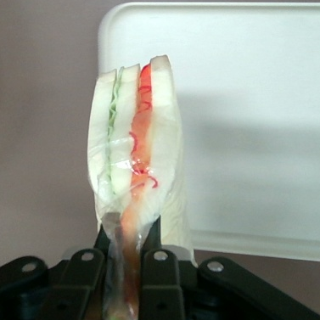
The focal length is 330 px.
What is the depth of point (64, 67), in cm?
36.1
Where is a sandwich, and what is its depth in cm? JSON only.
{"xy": [134, 146], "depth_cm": 14.8}
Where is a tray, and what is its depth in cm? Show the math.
Pixel: (309, 121)
Opposite edges: (263, 3), (263, 255)
Size in pixels = 255 - 3 = 252 px
True size ≈ 27.0 cm
Distance from the camera = focal length * true size / size in pixels = 330 * 27.0 / 252 = 35.4 cm
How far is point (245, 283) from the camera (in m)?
0.101
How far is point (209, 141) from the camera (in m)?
0.352
